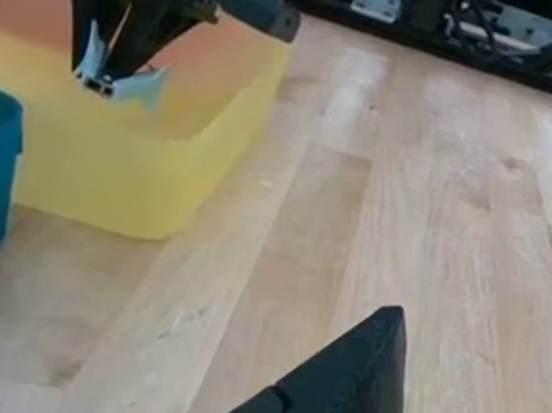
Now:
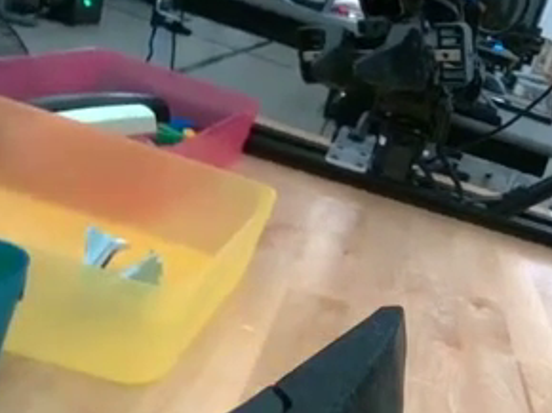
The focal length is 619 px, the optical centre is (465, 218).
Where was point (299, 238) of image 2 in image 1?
[322, 92]
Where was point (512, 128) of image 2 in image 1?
out of view
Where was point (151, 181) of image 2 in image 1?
hidden
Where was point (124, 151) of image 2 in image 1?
out of view
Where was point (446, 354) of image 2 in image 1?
[474, 216]
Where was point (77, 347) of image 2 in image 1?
[88, 202]
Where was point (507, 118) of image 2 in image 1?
out of view
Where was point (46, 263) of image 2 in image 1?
[46, 116]
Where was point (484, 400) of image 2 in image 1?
[510, 263]
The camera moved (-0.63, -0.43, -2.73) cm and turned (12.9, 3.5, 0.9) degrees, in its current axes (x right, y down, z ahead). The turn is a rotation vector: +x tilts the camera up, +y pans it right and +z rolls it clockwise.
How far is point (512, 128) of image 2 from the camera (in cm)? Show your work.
Same point in image 1: out of view, so can't triangulate
Estimated depth: about 111.6 cm
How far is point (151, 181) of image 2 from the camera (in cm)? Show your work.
Same point in image 1: hidden, so can't triangulate
Estimated depth: about 46.4 cm
